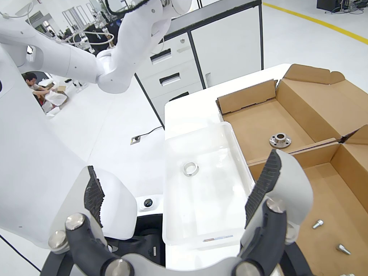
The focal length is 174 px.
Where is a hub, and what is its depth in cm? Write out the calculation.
Pixel: (280, 141)
Opposite edges: (269, 144), (290, 138)
Span in pixels = √((290 − 269)² + (144 − 138)²) = 22 px
Physical span ≈ 5.8 cm
Depth = focal length × physical span ÷ span in pixels = 174 × 5.8 ÷ 22 = 45.9 cm
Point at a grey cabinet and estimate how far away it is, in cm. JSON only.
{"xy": [215, 41], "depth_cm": 89.6}
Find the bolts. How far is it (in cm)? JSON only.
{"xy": [342, 248], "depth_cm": 28.9}
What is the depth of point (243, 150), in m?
0.517
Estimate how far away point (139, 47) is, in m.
0.396
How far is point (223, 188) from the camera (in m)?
0.458
